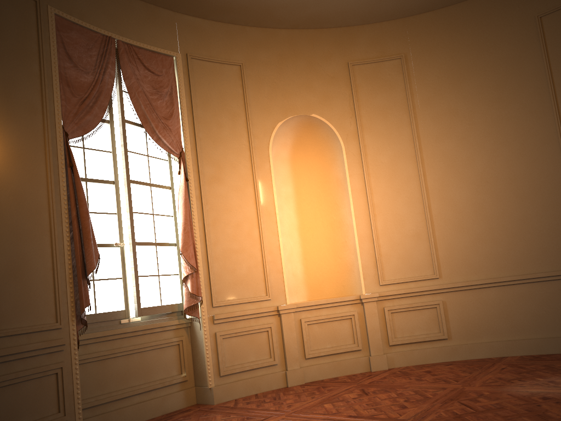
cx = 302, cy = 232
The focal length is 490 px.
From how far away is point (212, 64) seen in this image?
5586mm

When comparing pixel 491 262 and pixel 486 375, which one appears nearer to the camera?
pixel 486 375

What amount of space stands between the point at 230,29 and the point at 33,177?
10.0 feet

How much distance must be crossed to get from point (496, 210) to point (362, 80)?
227 cm

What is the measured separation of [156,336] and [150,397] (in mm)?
582

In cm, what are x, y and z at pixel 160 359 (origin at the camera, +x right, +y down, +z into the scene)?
(-142, 126, 485)

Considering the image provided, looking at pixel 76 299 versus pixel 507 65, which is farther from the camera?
pixel 507 65

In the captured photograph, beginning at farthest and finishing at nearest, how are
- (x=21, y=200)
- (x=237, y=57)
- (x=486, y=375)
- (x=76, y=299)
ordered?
(x=237, y=57) > (x=486, y=375) > (x=76, y=299) > (x=21, y=200)

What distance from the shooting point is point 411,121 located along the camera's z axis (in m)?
5.99

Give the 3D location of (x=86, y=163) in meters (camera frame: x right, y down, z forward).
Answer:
(-2.04, -0.66, 4.59)

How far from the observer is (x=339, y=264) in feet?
20.1

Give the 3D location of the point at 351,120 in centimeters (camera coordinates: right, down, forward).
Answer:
(61, -139, 603)

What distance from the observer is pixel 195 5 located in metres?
5.35

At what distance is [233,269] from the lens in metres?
5.30

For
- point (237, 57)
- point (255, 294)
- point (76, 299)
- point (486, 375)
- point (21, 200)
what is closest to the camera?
point (21, 200)

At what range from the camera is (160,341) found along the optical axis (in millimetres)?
4842

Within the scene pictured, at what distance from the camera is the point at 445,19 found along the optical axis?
6.01m

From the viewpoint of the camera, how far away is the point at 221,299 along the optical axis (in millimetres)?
5165

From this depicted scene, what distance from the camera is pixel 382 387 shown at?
15.4 feet

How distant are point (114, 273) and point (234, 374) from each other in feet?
5.31

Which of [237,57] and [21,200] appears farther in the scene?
[237,57]

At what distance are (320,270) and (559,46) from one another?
374 centimetres

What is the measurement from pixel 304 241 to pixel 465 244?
195cm
